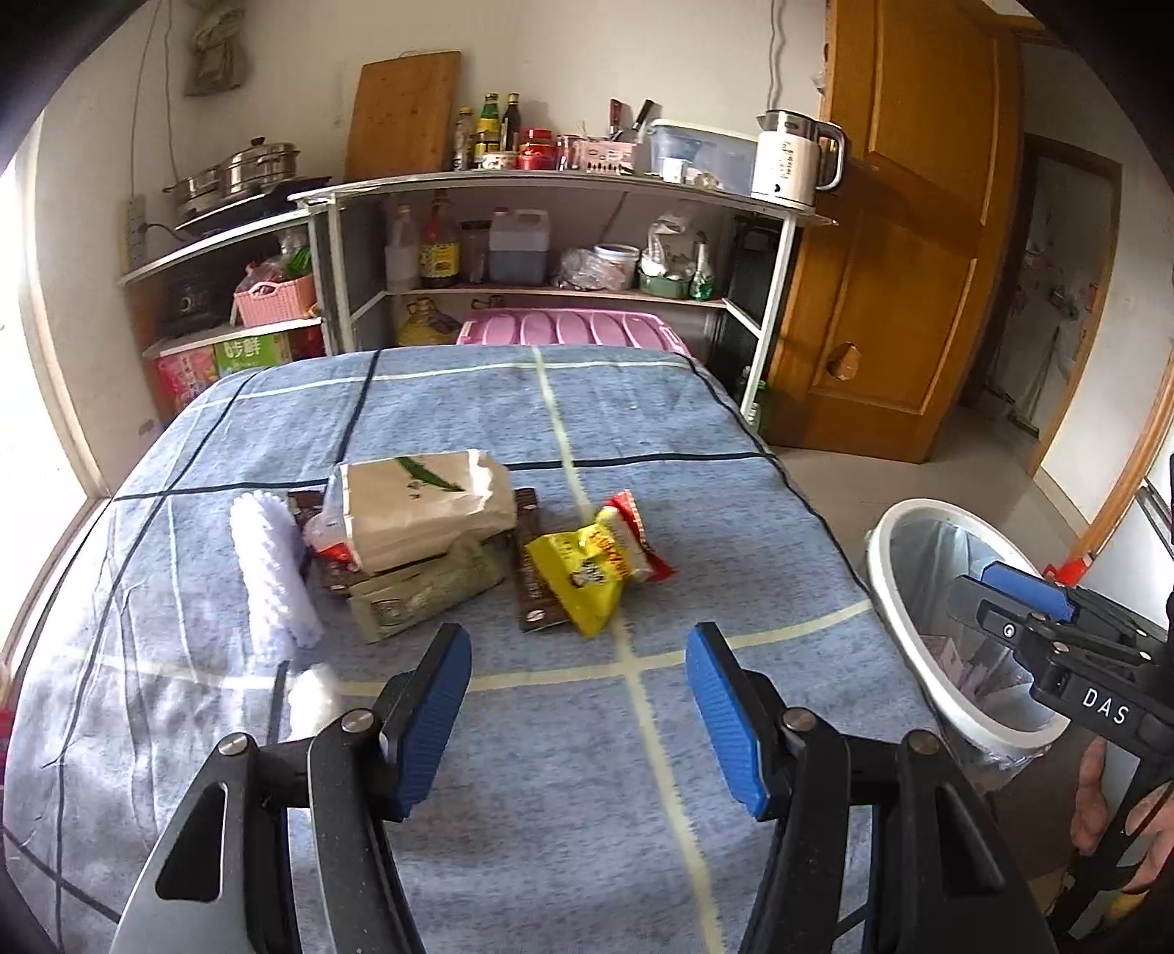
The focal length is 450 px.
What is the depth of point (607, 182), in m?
0.854
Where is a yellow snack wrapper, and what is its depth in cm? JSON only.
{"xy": [585, 568], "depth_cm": 21.2}
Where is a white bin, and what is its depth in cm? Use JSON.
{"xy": [923, 544], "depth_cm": 32.3}
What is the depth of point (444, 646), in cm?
10.2
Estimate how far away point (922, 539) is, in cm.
32.1
